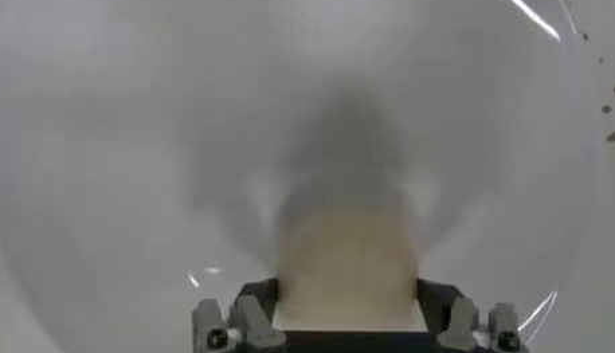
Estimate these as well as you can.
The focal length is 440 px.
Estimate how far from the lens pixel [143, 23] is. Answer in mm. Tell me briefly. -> From the viewpoint of this photo, pixel [143, 23] is 232 millimetres away.
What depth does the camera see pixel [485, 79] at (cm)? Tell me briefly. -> Pixel [485, 79] has a depth from the camera of 24.7 centimetres.
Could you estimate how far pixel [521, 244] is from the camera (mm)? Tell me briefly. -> Seen from the camera, pixel [521, 244] lies at a depth of 250 millimetres.
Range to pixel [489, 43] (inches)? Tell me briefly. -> In this image, the depth of pixel [489, 43] is roughly 9.6 inches.
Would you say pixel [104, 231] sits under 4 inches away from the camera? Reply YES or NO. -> NO
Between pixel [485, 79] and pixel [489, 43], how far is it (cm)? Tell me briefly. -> distance from pixel [489, 43] to pixel [485, 79] is roughly 2.0 centimetres
